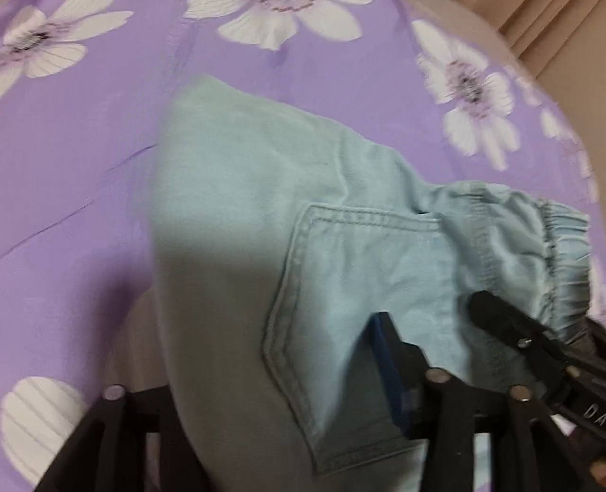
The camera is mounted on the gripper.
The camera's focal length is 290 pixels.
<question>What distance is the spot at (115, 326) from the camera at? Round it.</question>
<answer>approx. 4 in</answer>
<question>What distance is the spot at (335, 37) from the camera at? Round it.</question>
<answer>approx. 10 in</answer>
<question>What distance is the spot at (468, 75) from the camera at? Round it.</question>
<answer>approx. 12 in</answer>
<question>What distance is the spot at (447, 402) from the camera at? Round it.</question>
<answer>approx. 2 in</answer>
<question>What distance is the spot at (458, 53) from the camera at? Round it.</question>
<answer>approx. 12 in</answer>
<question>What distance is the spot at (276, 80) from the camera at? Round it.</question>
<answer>approx. 8 in</answer>
